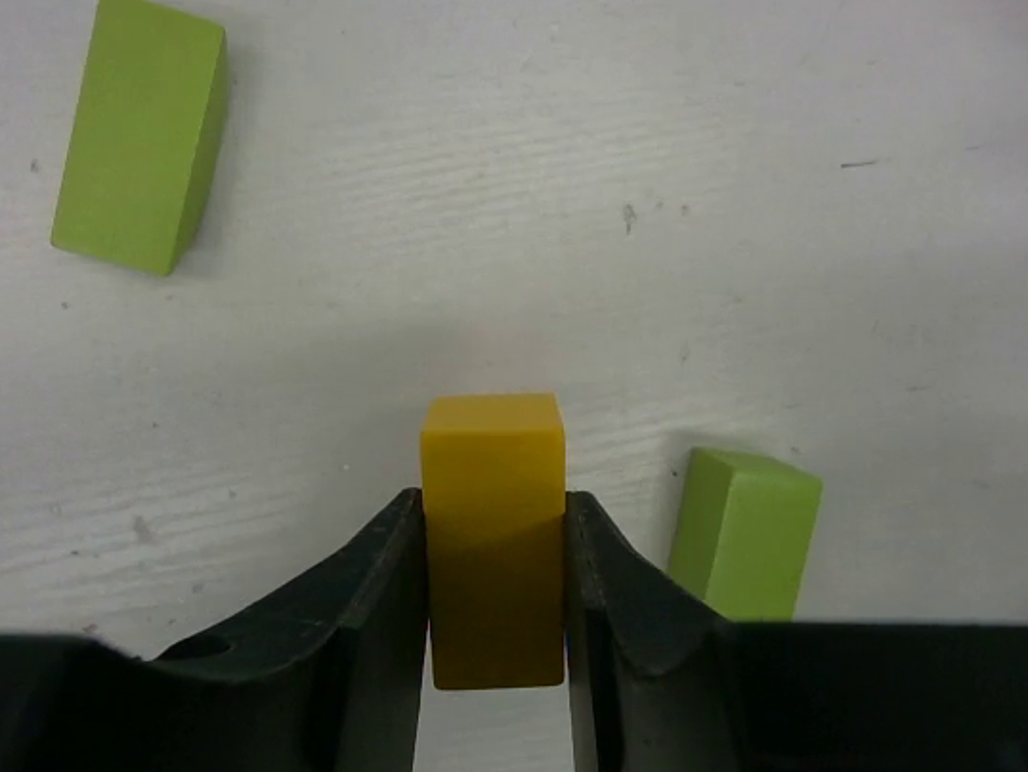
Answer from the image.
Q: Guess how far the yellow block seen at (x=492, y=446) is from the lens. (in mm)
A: Around 127 millimetres.
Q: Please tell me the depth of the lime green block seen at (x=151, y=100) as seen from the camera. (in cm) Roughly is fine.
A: 15 centimetres from the camera.
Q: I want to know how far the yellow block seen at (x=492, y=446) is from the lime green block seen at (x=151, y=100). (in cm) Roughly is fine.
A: Looks like 10 centimetres.
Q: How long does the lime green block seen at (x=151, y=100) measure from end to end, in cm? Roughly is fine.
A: 5 centimetres end to end.
